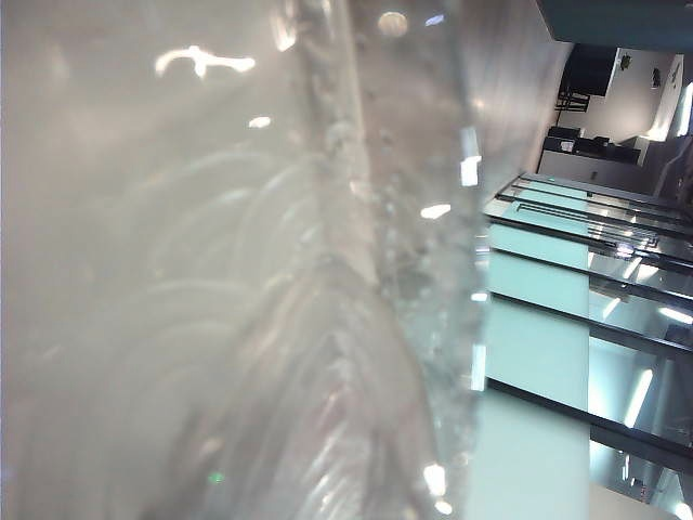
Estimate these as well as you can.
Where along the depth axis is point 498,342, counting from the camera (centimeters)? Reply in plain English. The camera sees point 498,342 at a depth of 232.5cm.
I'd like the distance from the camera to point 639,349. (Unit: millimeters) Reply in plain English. From where the picture was taken, point 639,349 is about 2714mm away.
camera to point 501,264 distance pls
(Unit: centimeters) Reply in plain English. Point 501,264 appears at a camera distance of 325.2cm.
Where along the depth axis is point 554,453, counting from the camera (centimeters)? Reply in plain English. From the lens, point 554,453 is about 170.3cm away.
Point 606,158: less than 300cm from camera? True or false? False.
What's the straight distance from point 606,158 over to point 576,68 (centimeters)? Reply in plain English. Straight-line distance, point 606,158 to point 576,68: 125.9cm.
